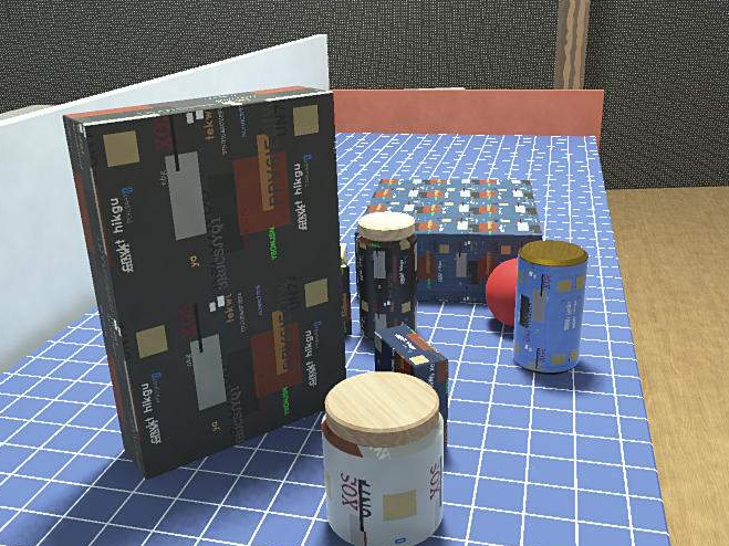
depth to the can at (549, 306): 71.4 centimeters.
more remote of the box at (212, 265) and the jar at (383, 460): The box.
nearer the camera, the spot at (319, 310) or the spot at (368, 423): The spot at (368, 423).
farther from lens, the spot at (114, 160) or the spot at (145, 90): The spot at (145, 90).
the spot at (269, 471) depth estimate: 61.1 centimeters.
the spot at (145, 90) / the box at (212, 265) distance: 57.5 centimeters.
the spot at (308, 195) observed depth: 61.6 centimeters.
